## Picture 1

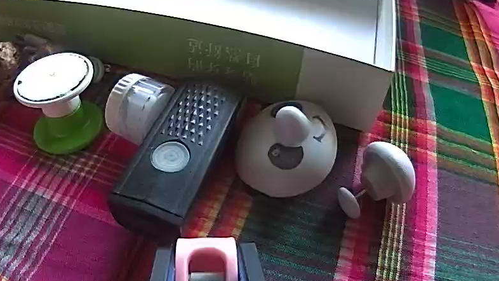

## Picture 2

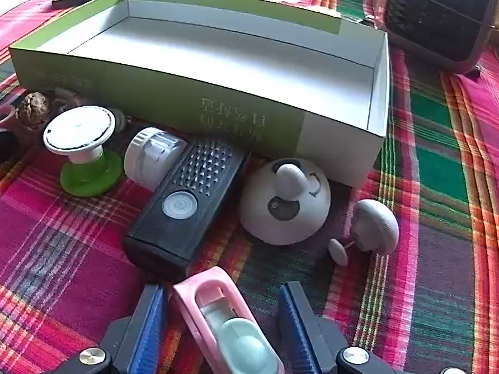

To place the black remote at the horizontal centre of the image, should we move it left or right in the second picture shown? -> right
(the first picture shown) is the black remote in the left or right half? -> left
